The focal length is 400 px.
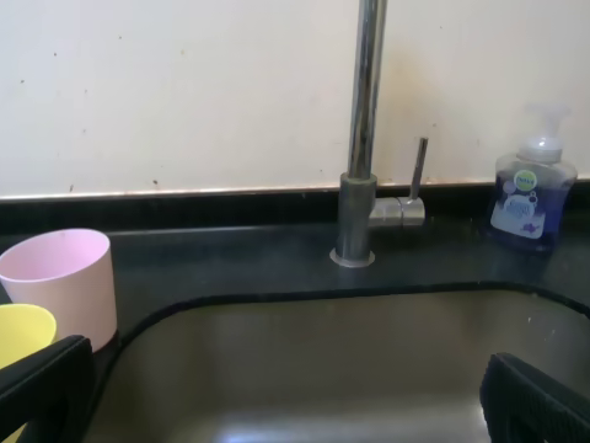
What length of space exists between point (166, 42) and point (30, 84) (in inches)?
5.97

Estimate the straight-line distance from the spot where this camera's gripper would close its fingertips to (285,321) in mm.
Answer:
295

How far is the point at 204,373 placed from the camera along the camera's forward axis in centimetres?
37.3

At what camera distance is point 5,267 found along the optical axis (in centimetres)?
28.0

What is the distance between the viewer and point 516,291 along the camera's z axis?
0.405m

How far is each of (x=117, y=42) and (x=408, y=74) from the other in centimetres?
31.8

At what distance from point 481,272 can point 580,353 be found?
107 millimetres

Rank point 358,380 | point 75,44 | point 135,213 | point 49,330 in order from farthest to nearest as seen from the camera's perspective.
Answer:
point 135,213 > point 75,44 > point 358,380 > point 49,330

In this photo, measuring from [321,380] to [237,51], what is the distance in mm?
344

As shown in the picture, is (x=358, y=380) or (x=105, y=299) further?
(x=358, y=380)

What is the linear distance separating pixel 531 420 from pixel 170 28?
17.49 inches

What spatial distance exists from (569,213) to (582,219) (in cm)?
1.8

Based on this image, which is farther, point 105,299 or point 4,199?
point 4,199

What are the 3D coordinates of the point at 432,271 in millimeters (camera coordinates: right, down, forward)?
(142, 52, 418)

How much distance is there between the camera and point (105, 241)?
12.40 inches

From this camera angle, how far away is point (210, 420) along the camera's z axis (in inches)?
13.28

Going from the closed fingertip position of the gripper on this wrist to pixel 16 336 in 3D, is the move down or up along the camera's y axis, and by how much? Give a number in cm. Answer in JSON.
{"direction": "down", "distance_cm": 3.4}

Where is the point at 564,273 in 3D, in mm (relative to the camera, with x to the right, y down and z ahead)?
(277, 54, 415)

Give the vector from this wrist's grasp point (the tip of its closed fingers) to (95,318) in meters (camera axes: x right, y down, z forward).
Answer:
(-0.148, 0.037, 0.200)

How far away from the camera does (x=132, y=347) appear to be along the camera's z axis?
0.331m

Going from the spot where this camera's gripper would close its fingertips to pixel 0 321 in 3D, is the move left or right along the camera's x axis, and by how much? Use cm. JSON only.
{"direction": "left", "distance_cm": 17.6}

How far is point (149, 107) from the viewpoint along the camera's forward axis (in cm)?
44.2

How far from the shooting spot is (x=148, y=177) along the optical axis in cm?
47.6

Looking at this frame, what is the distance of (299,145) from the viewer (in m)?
0.480

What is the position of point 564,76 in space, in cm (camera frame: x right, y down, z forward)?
(32.4, -17.3, 48.7)

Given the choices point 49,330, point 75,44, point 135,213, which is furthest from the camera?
point 135,213

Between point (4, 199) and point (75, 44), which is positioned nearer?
point (75, 44)
